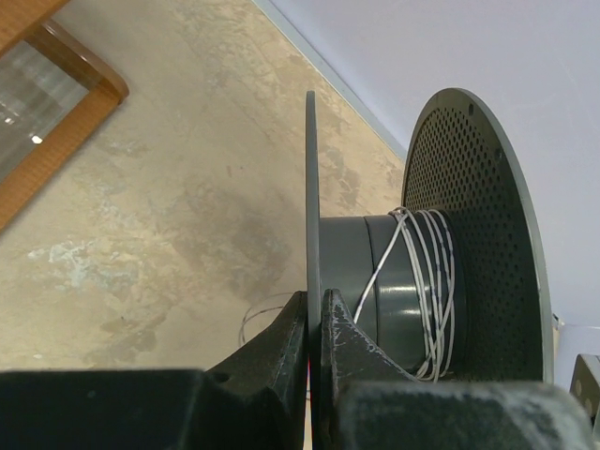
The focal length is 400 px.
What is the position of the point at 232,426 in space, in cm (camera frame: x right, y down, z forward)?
(-0.7, 2.2, 4.4)

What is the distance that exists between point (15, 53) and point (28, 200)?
0.119 metres

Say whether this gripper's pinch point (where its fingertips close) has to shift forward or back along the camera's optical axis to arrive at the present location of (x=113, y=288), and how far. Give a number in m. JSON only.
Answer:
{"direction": "forward", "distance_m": 0.216}

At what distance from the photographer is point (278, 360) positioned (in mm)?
82

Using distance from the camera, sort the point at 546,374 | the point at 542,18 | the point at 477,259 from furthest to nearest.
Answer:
the point at 542,18 > the point at 477,259 > the point at 546,374

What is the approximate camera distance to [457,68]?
1.559 feet

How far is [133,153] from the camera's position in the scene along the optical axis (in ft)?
1.261

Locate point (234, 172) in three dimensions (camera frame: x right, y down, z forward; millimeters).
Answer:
(-68, -56, 441)

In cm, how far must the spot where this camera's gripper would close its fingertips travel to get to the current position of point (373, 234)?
3.9

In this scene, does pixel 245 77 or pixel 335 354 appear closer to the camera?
pixel 335 354

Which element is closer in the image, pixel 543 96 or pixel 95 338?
pixel 95 338

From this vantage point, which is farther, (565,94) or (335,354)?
(565,94)

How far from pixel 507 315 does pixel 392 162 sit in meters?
0.483

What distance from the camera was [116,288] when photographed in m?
0.365

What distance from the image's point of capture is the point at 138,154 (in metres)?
0.386

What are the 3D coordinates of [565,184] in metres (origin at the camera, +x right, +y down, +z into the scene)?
(0.385, -0.059, 0.545)

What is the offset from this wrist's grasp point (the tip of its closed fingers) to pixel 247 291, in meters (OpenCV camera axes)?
(-0.062, 0.044, 0.288)

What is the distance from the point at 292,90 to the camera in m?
0.496

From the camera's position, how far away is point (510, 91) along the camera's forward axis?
46.5cm

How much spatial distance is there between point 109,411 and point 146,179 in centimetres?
38.2

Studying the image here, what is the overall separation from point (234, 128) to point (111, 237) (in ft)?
0.552

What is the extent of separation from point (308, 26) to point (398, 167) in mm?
228

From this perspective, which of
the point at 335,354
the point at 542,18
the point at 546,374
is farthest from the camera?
the point at 542,18

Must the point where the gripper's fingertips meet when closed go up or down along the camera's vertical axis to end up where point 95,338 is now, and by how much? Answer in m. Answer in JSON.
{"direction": "down", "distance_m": 0.069}

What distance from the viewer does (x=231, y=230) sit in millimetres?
431

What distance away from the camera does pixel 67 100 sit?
35.4 centimetres

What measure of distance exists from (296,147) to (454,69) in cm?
21.6
